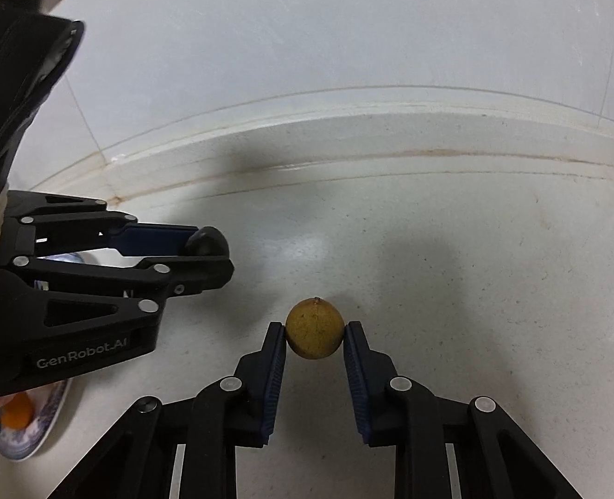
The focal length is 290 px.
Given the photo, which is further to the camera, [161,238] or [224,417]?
[161,238]

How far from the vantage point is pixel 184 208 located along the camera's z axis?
236 millimetres

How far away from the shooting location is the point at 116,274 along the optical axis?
0.278 feet

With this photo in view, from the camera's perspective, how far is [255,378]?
0.079m

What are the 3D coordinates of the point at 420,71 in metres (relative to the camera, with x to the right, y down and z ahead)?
(0.093, -0.148, 0.190)

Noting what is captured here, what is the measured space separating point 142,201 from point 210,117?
11.6 centimetres

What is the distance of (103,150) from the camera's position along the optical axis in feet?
0.784

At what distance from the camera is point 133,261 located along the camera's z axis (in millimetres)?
203

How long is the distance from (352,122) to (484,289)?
0.162 metres

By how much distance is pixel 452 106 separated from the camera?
20.3 centimetres

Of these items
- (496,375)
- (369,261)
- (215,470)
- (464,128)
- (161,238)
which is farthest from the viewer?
(464,128)

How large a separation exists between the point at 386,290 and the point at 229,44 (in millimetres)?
213

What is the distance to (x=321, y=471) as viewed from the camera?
0.316 feet

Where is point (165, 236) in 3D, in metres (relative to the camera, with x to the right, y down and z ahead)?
(-0.077, -0.007, 0.142)

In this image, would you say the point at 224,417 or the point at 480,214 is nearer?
the point at 224,417

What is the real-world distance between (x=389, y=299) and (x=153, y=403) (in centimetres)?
12.4

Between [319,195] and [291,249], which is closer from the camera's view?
[291,249]

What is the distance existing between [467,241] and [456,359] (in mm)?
81

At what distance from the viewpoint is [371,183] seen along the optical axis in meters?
0.218

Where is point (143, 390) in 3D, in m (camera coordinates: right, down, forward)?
(-0.095, 0.080, 0.130)

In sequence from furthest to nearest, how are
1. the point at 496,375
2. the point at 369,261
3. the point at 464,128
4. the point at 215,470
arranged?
1. the point at 464,128
2. the point at 369,261
3. the point at 496,375
4. the point at 215,470

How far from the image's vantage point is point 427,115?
207 millimetres

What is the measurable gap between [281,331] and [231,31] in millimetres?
215
